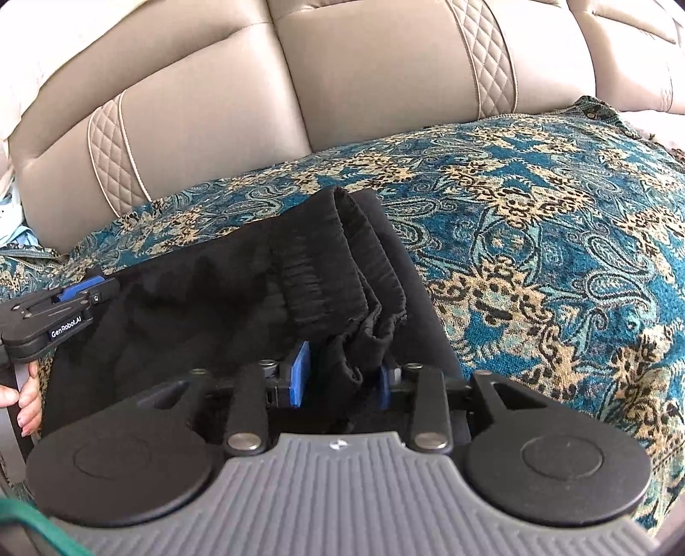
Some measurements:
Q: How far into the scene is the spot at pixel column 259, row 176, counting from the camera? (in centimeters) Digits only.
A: 44.1
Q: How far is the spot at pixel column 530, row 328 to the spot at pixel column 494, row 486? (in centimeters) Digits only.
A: 15.8
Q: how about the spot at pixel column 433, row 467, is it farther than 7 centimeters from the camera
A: no
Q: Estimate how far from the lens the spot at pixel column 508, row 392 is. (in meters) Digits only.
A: 0.075
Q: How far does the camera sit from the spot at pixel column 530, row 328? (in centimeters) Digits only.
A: 17.0
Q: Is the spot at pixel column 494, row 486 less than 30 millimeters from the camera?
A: no
